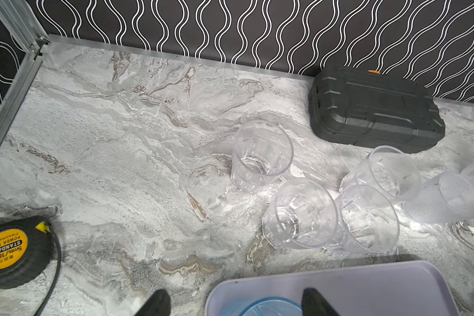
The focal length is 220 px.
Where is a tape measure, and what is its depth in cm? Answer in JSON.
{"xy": [10, 249], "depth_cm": 24.3}
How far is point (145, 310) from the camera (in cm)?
8.0
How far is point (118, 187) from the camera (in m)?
0.327
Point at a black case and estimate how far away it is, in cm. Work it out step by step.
Location: (368, 110)
Endpoints: (308, 100), (441, 119)
Size in pixels = √((441 − 308)² + (119 − 100)²) = 134 px
Physical size ≈ 25.5 cm
Depth = focal length × physical size / size in pixels = 220 × 25.5 / 134 = 41.9 cm
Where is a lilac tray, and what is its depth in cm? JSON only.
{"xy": [394, 303], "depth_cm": 33.2}
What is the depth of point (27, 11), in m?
0.399
